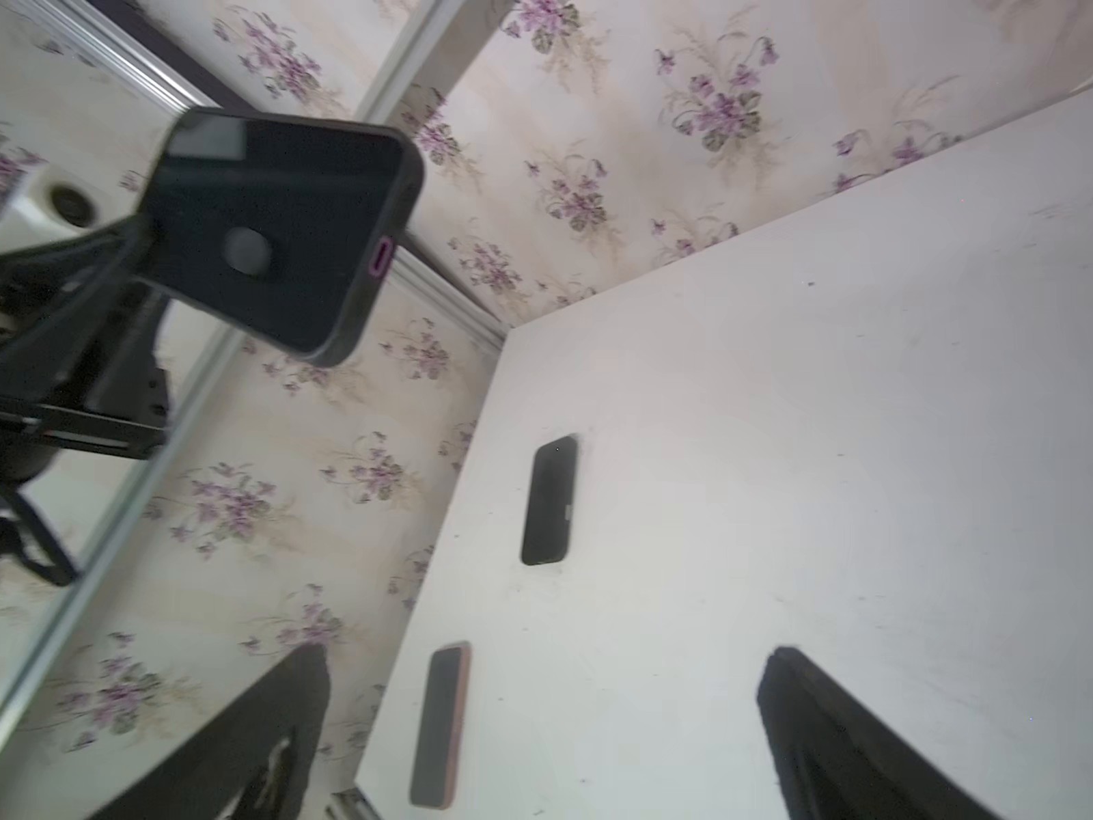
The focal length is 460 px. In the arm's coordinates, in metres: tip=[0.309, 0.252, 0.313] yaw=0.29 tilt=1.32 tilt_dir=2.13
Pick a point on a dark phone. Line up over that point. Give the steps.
Dark phone: at (278, 200)
Going straight down, the gripper lands at: (939, 776)
Offset right in the image ~ -0.039 m
Offset up in the image ~ 0.132 m
Image right, in the arm's axes = (cos(yaw), sin(yaw)) = (cos(0.29), sin(0.29)) = (0.958, 0.286)
Image up, in the arm's axes = (-sin(yaw), cos(yaw)) = (-0.286, 0.958)
Move = offset right * image right + offset up * image up = -0.039 * (0.958, 0.286) + 0.132 * (-0.286, 0.958) = (-0.075, 0.115) m
New position = tip + move = (0.309, 0.252) + (-0.075, 0.115) = (0.234, 0.367) m
Length of the move = sqrt((-0.075)**2 + 0.115**2) = 0.137 m
Lined up before moving (within 0.02 m)? 0.137 >= 0.02, so no
